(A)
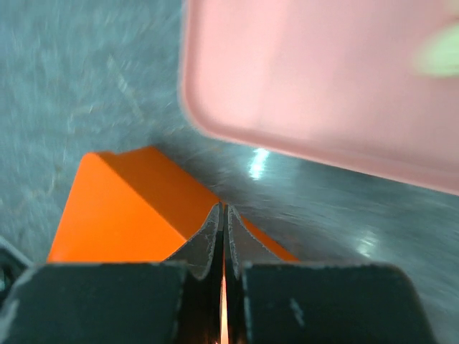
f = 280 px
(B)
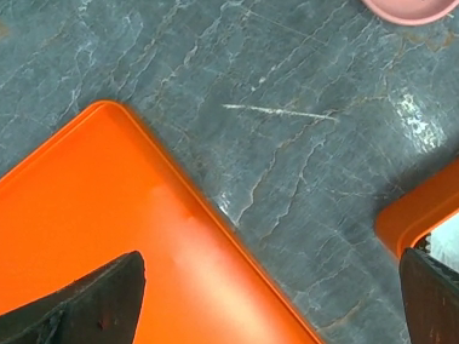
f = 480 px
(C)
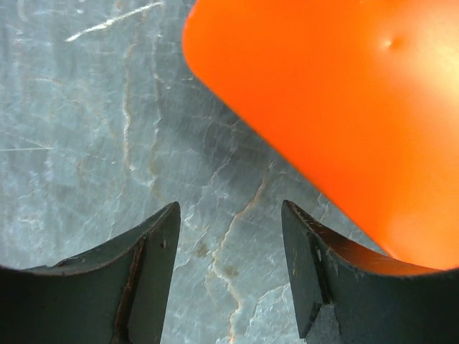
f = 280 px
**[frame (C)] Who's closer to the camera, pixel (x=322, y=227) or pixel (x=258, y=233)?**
Pixel (x=322, y=227), by the look of it.

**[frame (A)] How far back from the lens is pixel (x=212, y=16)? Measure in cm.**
It's roughly 20.0 centimetres from the lens.

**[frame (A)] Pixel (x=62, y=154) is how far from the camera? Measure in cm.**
Close to 32.8 centimetres.

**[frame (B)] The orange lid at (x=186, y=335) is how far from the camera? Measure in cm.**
Looks like 29.9 centimetres.

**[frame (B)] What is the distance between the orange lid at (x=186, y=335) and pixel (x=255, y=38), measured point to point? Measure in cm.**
It's about 18.6 centimetres.

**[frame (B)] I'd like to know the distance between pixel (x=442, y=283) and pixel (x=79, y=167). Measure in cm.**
Somewhere around 23.2 centimetres.

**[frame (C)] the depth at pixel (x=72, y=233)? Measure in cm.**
Around 22.2 centimetres.

